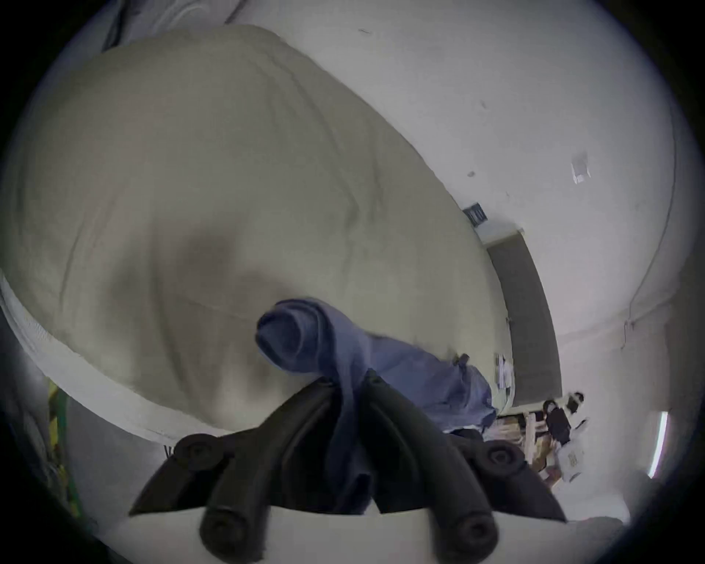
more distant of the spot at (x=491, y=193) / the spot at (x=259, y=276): The spot at (x=491, y=193).
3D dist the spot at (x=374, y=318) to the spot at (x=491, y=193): 130.5 cm.
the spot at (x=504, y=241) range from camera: 123.3 cm.
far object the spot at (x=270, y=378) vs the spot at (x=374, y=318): The spot at (x=374, y=318).
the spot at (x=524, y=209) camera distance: 107.0 cm.
